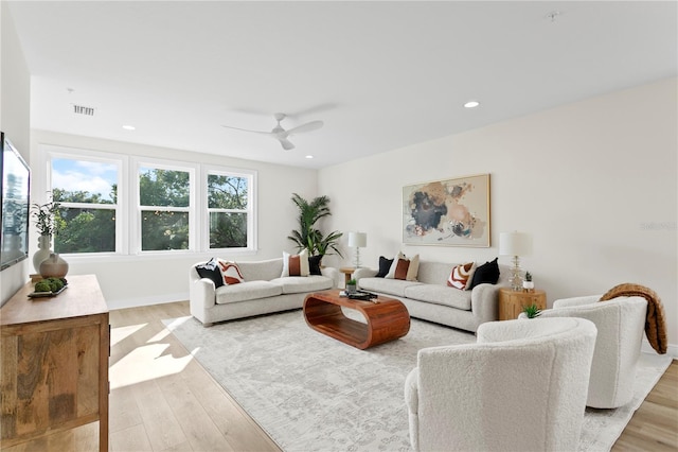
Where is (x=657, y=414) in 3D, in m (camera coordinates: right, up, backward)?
(2.14, -1.26, -2.25)

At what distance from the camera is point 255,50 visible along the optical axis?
8.89ft

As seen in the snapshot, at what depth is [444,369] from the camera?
4.75 ft

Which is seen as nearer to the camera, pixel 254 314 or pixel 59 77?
pixel 59 77

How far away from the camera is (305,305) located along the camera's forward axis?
427cm

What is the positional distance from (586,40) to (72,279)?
15.2 feet

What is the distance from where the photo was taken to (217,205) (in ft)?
21.1

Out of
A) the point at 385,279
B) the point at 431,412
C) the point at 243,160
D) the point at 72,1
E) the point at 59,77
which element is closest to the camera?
the point at 431,412

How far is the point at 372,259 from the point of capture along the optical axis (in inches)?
251

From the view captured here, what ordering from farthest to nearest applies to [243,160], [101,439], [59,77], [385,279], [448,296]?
1. [243,160]
2. [385,279]
3. [448,296]
4. [59,77]
5. [101,439]

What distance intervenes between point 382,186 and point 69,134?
498 cm

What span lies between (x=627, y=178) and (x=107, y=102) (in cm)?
567

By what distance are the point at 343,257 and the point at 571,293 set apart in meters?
4.10

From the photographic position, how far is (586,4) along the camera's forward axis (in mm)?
2180

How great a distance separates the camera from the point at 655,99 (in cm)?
333

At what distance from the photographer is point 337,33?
8.10 ft

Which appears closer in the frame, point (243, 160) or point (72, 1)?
point (72, 1)

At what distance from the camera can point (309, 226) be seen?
721 cm

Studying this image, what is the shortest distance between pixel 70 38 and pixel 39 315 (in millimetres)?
2109

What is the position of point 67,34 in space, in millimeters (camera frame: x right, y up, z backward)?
(-2023, 1423, -2492)

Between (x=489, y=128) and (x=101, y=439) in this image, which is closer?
(x=101, y=439)

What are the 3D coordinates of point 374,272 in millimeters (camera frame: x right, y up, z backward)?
(599, -777, -5648)

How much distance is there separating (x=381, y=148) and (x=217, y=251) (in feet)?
11.8
